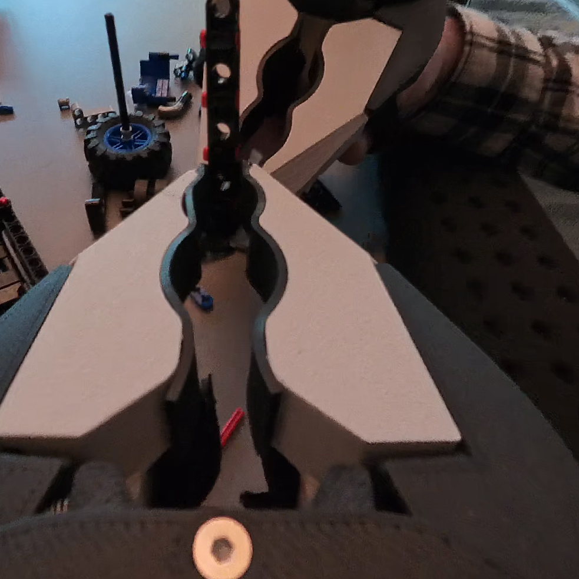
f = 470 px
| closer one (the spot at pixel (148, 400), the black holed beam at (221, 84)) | the spot at pixel (148, 400) |
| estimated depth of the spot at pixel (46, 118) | 31.8 centimeters |
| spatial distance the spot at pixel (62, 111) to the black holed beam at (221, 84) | 27.4 centimeters |
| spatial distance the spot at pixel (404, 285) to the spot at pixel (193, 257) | 4.4 centimeters |
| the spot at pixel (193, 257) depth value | 10.2 centimeters |
